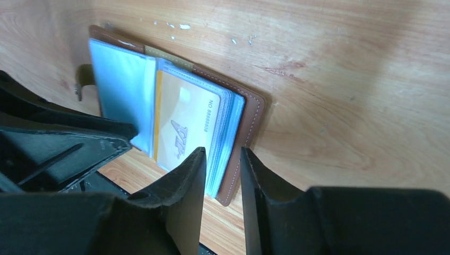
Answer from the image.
### What's the along-axis gap between the gripper tips and the gold credit card?
approx. 3.4 cm

### On which side, left or right, of the fingers is the card holder located at [100, 34]?
left

### For alignment with the gold credit card, is a rightward move of the end effector required?
no

### Would a 5 cm advance of the TCP along its approach vector fall short of the card holder located at [100, 34]?
yes

